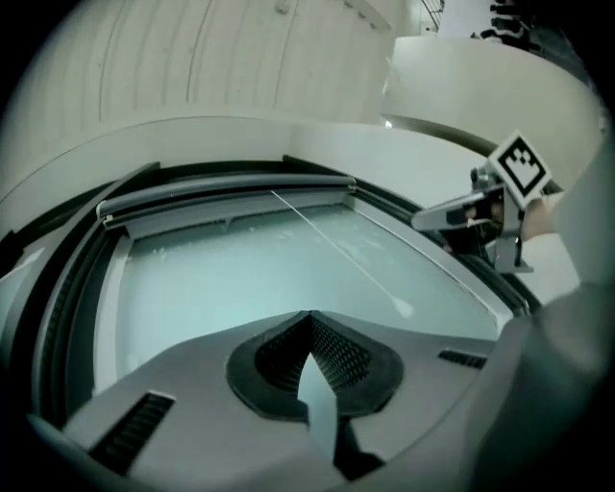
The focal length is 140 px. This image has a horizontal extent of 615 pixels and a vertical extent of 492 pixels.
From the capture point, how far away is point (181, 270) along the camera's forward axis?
0.696 feet

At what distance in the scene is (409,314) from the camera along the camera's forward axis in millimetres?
220

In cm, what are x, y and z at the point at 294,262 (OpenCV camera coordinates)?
(-2.6, 3.7, 28.3)

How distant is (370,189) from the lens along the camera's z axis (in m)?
0.538

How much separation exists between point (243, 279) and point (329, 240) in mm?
221

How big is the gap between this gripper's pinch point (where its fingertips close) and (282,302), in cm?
11.8

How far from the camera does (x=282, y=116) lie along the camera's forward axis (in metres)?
0.919

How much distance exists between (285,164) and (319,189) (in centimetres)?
74.0

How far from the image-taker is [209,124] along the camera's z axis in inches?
25.05

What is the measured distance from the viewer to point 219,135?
28.06 inches

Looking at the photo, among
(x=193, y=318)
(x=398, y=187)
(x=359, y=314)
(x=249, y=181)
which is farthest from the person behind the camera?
(x=398, y=187)

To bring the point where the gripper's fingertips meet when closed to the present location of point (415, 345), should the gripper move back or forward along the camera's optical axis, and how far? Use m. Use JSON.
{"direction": "back", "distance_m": 0.064}

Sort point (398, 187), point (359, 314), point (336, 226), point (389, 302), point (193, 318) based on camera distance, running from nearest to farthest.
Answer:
1. point (193, 318)
2. point (359, 314)
3. point (389, 302)
4. point (336, 226)
5. point (398, 187)

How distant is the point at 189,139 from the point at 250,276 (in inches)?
39.45

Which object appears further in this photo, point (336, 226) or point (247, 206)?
point (336, 226)

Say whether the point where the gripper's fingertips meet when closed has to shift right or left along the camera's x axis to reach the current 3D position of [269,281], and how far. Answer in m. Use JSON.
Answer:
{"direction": "left", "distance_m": 0.073}

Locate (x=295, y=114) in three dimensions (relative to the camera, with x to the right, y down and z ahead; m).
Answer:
(-0.104, -1.083, 0.971)

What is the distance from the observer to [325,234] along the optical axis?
384mm

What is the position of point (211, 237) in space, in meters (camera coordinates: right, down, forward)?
(-0.219, -0.015, 0.296)

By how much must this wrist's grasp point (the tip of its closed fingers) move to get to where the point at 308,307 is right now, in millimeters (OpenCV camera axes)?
(-6, 43, 103)

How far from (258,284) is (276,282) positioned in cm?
2.9

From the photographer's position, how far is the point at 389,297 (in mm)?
248

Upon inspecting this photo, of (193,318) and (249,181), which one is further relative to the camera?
(249,181)

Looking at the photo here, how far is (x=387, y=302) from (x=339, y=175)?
0.604 m

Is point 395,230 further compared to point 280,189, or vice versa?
point 395,230

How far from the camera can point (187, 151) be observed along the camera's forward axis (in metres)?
0.646

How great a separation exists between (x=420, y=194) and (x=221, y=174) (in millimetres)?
1054
